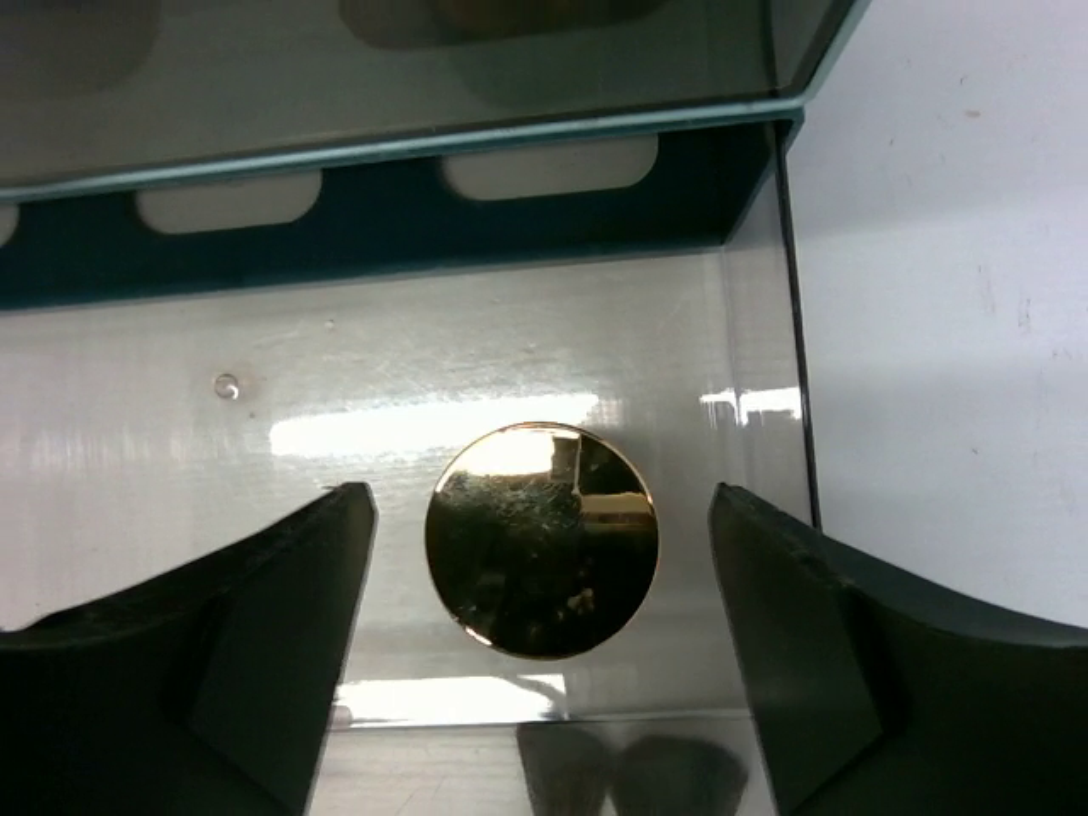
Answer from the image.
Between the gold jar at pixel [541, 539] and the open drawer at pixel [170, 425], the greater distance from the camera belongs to the open drawer.
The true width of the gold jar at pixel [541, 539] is 0.053 m.
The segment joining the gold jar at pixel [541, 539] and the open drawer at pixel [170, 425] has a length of 0.143 m.
